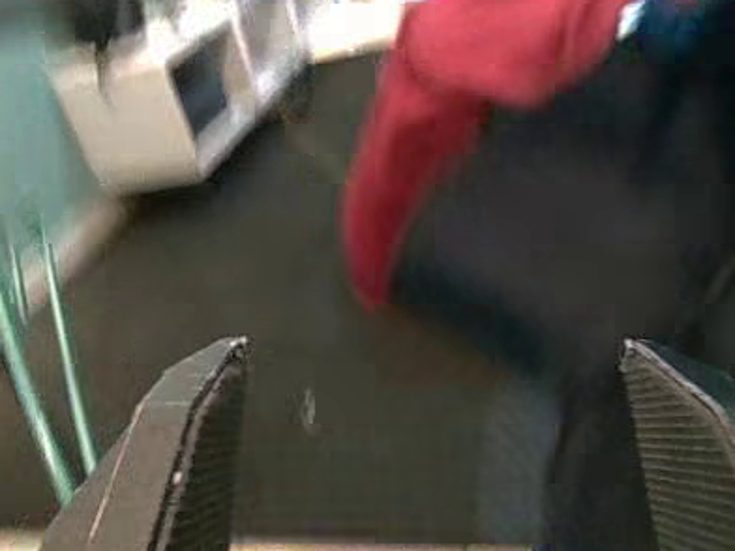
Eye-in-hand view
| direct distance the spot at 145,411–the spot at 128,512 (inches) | 0.6 |
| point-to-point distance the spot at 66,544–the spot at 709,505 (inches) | 2.7 |
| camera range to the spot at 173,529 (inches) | 3.0 |
